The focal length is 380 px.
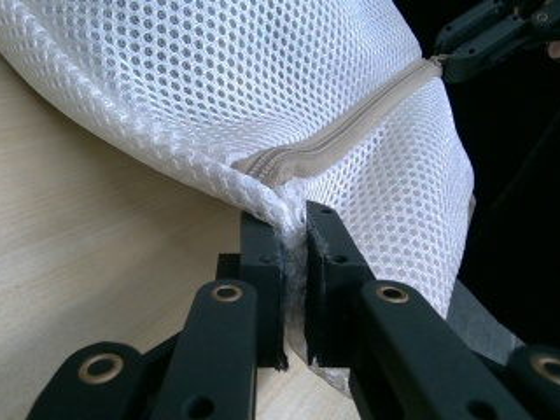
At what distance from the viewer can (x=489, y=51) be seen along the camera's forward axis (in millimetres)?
217

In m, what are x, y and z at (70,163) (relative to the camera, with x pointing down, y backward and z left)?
(-0.018, -0.144, 0.083)

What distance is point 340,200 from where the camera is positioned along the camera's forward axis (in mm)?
162

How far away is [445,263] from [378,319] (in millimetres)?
100

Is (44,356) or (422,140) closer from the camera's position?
(44,356)

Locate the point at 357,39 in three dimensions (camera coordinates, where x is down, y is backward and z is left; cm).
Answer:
(-8.3, -18.9, -3.8)

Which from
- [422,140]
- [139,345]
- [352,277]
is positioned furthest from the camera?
[422,140]

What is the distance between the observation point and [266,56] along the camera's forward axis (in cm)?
16.1

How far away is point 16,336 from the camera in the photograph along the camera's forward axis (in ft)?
0.335

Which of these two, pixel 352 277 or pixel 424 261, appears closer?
pixel 352 277

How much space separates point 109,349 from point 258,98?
0.406ft

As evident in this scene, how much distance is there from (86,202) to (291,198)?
84mm

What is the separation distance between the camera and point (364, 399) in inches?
2.81

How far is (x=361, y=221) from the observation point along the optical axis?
154mm

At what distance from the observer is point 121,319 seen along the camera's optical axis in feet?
0.401

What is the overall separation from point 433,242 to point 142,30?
128 mm

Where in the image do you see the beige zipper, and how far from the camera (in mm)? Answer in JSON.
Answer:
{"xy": [336, 139], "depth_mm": 172}

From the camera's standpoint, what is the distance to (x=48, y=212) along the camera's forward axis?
0.419 ft
